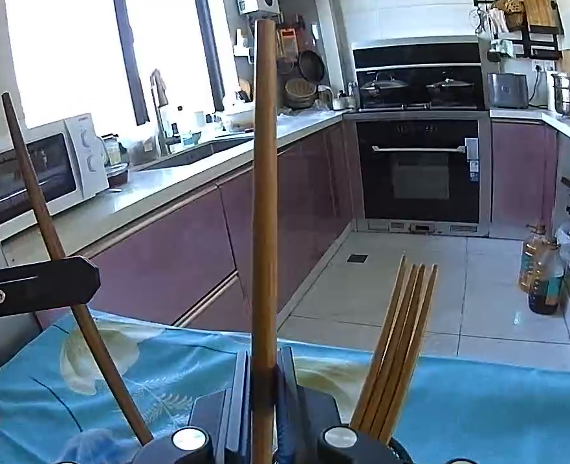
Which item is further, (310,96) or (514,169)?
(310,96)

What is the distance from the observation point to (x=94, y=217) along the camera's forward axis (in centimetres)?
87.4

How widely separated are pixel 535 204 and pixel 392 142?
97.0 centimetres

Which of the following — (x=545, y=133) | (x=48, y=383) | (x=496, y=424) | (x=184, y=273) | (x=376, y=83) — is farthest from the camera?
(x=376, y=83)

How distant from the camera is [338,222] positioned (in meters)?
2.460

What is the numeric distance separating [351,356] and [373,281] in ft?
5.496

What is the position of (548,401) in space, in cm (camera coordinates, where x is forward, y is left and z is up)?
(28.9, -25.2, -15.1)

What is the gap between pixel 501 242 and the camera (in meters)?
2.199

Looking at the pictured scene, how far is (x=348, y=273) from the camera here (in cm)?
212.6

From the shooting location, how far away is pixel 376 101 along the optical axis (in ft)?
7.899

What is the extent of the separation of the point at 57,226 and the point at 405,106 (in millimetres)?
2029

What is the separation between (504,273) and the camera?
1.881m

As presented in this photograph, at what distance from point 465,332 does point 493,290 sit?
1.304ft

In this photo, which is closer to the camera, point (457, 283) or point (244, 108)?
point (457, 283)

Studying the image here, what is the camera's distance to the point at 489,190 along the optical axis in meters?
2.169

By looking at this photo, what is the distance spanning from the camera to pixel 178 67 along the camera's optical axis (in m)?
2.118

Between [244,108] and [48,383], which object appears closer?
[48,383]

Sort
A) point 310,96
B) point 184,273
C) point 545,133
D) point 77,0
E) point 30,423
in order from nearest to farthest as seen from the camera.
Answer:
point 30,423, point 184,273, point 77,0, point 545,133, point 310,96

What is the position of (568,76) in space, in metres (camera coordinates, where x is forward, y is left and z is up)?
(1.501, -1.421, 0.804)

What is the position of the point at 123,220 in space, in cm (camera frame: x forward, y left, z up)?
(90.3, 38.8, 3.2)

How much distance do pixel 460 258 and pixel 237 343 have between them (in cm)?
196.3

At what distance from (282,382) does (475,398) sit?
0.307 meters

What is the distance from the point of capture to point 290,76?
2753 millimetres
